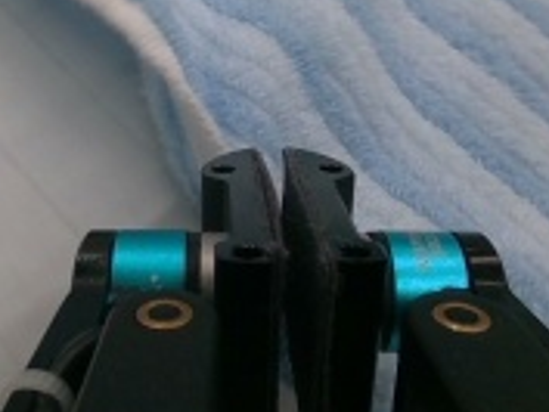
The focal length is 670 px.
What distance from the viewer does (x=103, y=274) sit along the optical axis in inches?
3.14

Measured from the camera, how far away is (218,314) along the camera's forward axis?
0.253 ft

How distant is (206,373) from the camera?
0.06 metres

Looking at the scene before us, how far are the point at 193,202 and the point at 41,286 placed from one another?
0.092 ft

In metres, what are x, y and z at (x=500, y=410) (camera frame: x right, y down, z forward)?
(0.019, 0.017, 0.060)

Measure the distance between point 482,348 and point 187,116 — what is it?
0.188 feet

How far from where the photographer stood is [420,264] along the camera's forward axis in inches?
3.22

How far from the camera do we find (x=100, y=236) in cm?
8.3

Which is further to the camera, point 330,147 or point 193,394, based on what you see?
point 330,147

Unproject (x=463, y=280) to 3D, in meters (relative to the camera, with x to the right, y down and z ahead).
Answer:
(0.022, 0.009, 0.082)

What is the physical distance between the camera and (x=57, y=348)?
7.1 cm

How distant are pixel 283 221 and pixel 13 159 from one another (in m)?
0.05

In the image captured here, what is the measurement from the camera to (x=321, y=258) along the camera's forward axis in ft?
0.26

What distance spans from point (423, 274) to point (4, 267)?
0.07 meters

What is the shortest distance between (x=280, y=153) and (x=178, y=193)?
0.061 ft

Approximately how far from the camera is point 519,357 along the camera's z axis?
67 mm

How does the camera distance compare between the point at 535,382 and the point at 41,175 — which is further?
the point at 41,175

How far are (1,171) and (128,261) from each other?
46mm

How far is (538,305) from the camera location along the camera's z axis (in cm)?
10.3

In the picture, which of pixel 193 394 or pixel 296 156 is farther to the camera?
pixel 296 156

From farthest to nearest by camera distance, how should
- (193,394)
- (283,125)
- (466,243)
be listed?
(283,125)
(466,243)
(193,394)

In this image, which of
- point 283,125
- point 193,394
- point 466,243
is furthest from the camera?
point 283,125

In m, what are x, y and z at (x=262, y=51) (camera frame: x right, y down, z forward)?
(-0.002, -0.028, 0.122)
